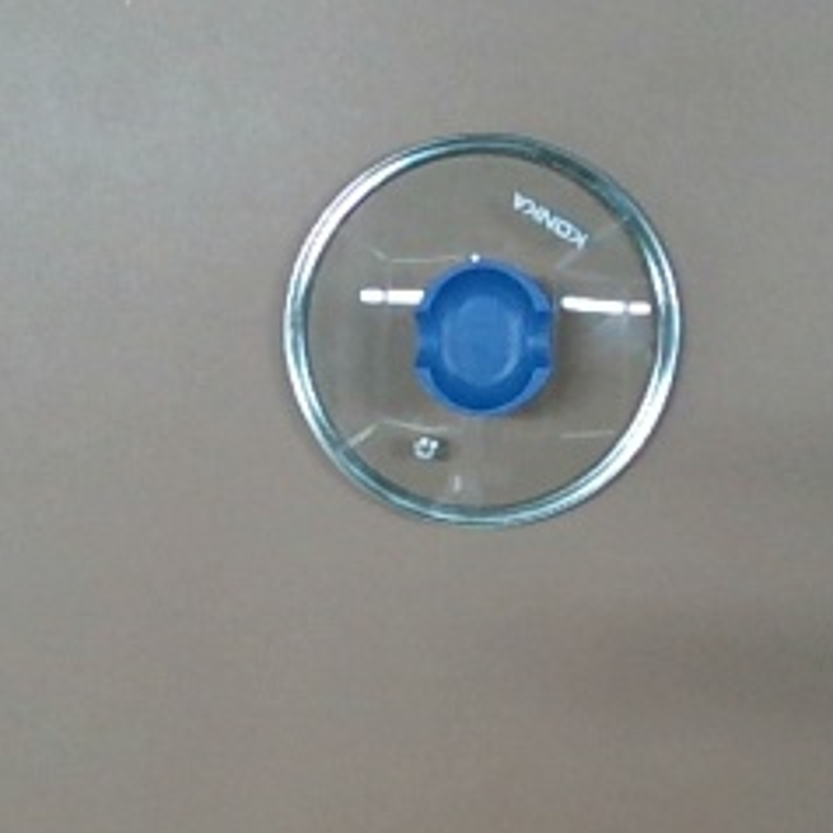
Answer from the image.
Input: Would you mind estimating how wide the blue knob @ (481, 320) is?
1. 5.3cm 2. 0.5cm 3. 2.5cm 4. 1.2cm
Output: 1
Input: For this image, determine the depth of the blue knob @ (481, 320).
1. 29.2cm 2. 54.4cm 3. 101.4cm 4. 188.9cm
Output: 2
